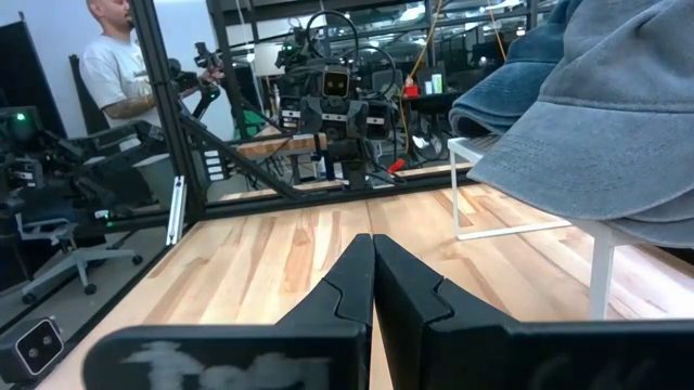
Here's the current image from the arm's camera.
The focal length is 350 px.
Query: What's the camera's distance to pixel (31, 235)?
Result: Approximately 224.4 cm.
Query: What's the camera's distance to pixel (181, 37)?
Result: Approximately 311.3 cm.
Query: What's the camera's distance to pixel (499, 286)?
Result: Approximately 42.9 cm.
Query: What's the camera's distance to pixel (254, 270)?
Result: Approximately 55.0 cm.
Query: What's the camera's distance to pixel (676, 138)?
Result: Approximately 19.6 cm.
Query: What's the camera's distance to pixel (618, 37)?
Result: Approximately 22.1 cm.
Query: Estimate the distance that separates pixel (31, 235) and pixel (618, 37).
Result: I'd say 302.5 cm.
